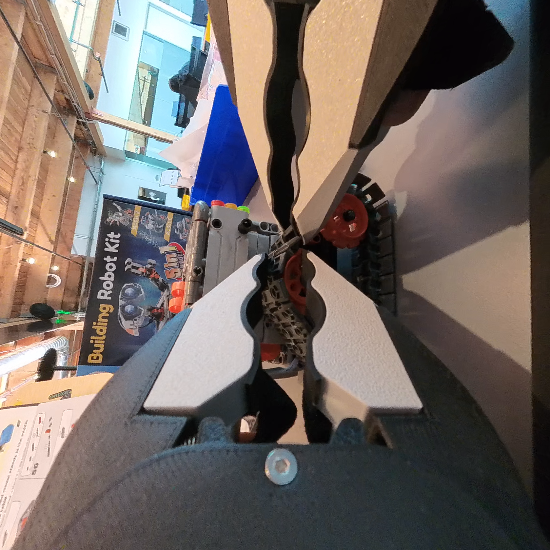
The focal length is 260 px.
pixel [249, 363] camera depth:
7.3 centimeters
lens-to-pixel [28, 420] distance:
37.2 centimeters
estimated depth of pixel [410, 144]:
16.5 centimeters
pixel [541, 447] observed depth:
7.9 centimeters
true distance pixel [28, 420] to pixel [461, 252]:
54.0 centimeters
